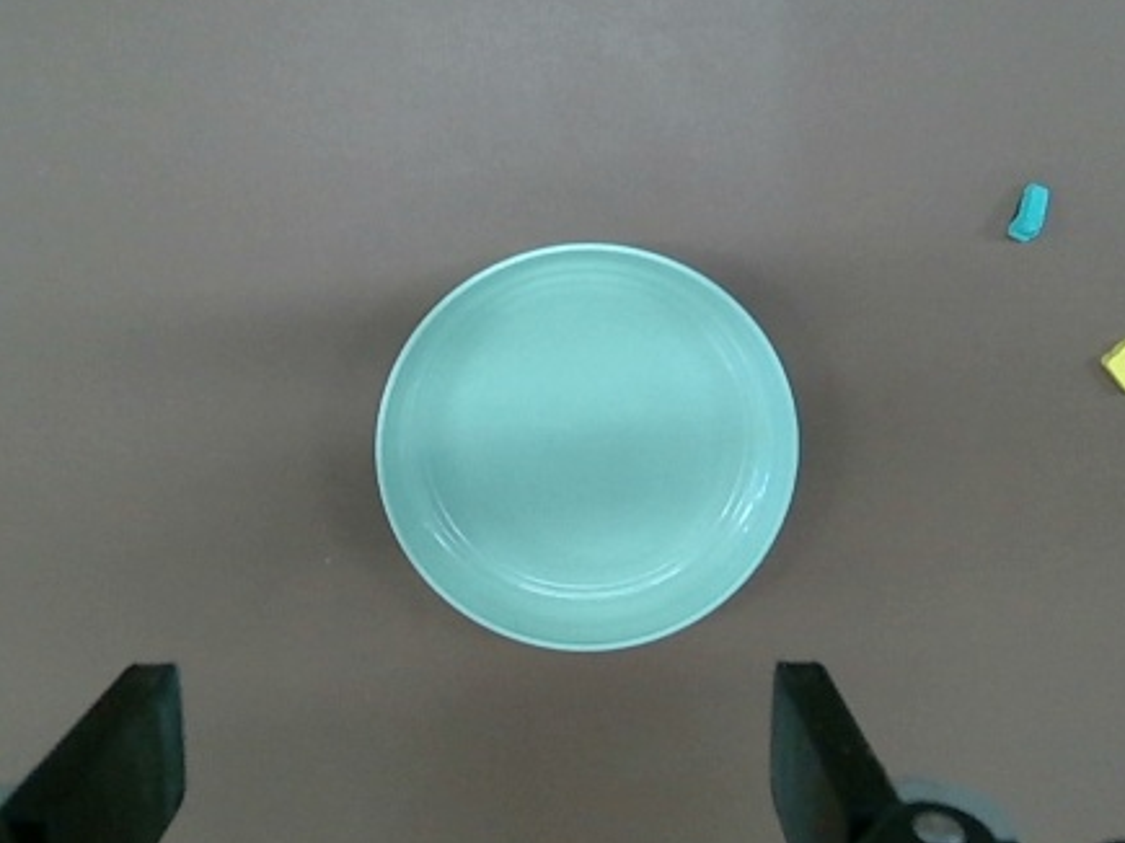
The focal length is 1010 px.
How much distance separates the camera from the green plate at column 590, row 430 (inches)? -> 19.1 in
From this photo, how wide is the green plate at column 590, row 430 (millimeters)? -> 195 mm
